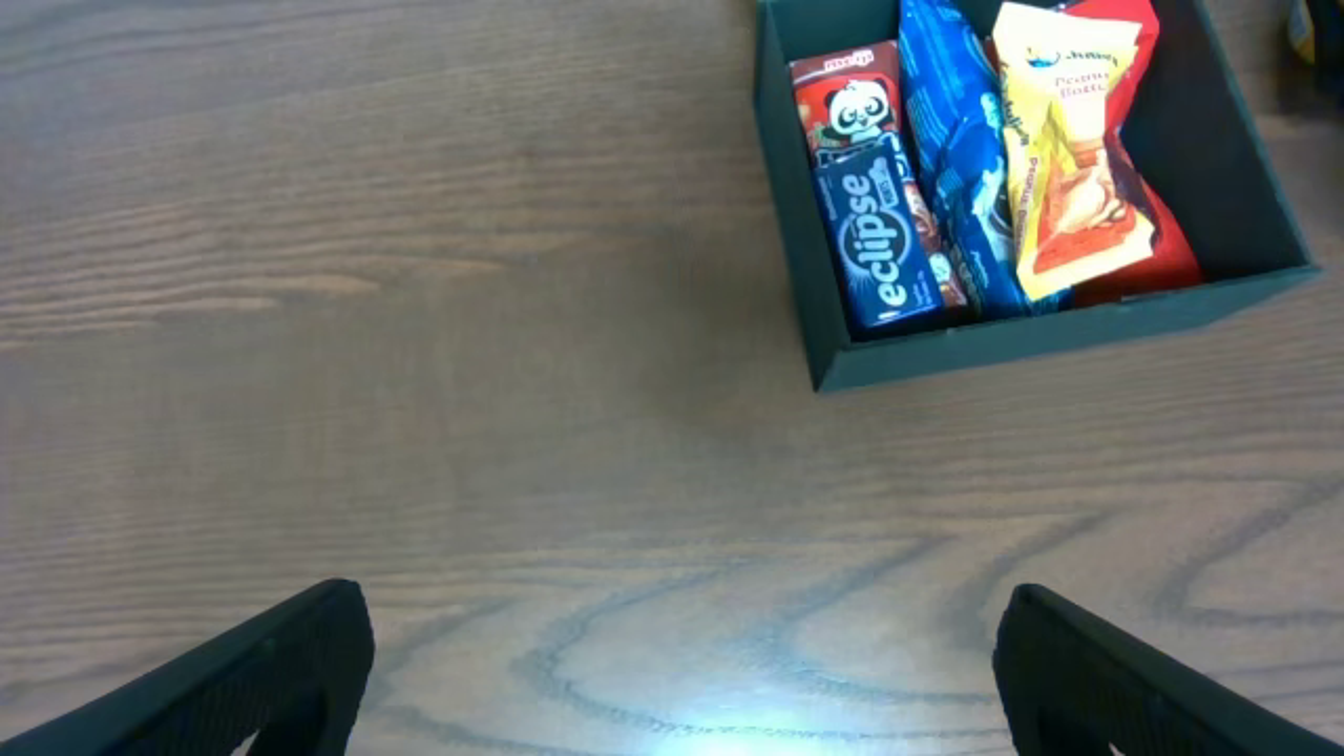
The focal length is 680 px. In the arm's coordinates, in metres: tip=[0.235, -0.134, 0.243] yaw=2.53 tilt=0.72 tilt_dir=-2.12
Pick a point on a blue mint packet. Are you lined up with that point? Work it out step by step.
Blue mint packet: at (893, 292)
Going straight down, the gripper lands at: (702, 578)
Offset right in the image ≈ 0.084 m
Offset up in the image ≈ 0.121 m
Image right, in the arm's axes = (cos(yaw), sin(yaw)) = (cos(2.53), sin(2.53)) = (-0.819, 0.574)
Image up, in the arm's axes = (-sin(yaw), cos(yaw)) = (-0.574, -0.819)
Move = offset right · image right + offset up · image up = 0.084 · (-0.819, 0.574) + 0.121 · (-0.574, -0.819) = (-0.138, -0.051) m
Target = tip + move = (0.235, -0.134) + (-0.138, -0.051) = (0.097, -0.185) m
Distance to move = √((-0.138)² + (-0.051)²) = 0.147 m
Lined up (within 0.02 m)? 0.147 ≥ 0.02, so no
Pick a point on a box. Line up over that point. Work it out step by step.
Box: at (1198, 150)
Going straight down, the gripper lands at: (702, 578)
Offset right in the image ≈ 0.237 m
Offset up in the image ≈ 0.200 m
Image right, in the arm's axes = (cos(yaw), sin(yaw)) = (cos(2.53), sin(2.53)) = (-0.819, 0.574)
Image up, in the arm's axes = (-sin(yaw), cos(yaw)) = (-0.574, -0.819)
Move = offset right · image right + offset up · image up = 0.237 · (-0.819, 0.574) + 0.200 · (-0.574, -0.819) = (-0.309, -0.028) m
Target = tip + move = (0.235, -0.134) + (-0.309, -0.028) = (-0.074, -0.162) m
Distance to move = √((-0.309)² + (-0.028)²) = 0.310 m
Lined up to begin with (within 0.02 m)? 0.310 ≥ 0.02, so no
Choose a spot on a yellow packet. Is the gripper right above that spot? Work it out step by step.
Yellow packet: at (1065, 53)
Going straight down, the gripper lands at: (702, 578)
Offset right in the image ≈ 0.156 m
Offset up in the image ≈ 0.217 m
Image right, in the arm's axes = (cos(yaw), sin(yaw)) = (cos(2.53), sin(2.53)) = (-0.819, 0.574)
Image up, in the arm's axes = (-sin(yaw), cos(yaw)) = (-0.574, -0.819)
Move = offset right · image right + offset up · image up = 0.156 · (-0.819, 0.574) + 0.217 · (-0.574, -0.819) = (-0.252, -0.088) m
Target = tip + move = (0.235, -0.134) + (-0.252, -0.088) = (-0.017, -0.222) m
Distance to move = √((-0.252)² + (-0.088)²) = 0.267 m
Lined up (within 0.02 m)? 0.267 ≥ 0.02, so no
